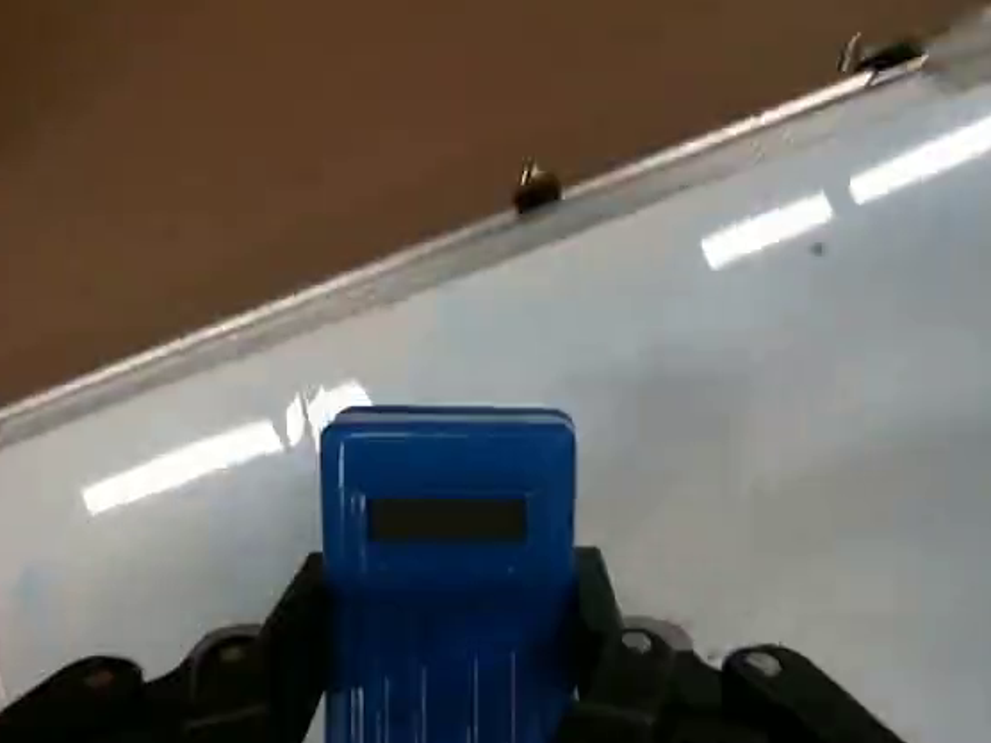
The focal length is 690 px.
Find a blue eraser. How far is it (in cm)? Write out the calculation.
Location: (446, 508)
Edges: (328, 580), (574, 580)
Size in pixels = 574 − 328 = 246 px
Actual size ≈ 4.7 cm
Distance = focal length × actual size / size in pixels = 690 × 4.7 / 246 = 13.2 cm
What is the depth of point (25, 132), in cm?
28.7
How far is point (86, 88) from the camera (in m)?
0.28
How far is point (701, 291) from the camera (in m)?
0.23
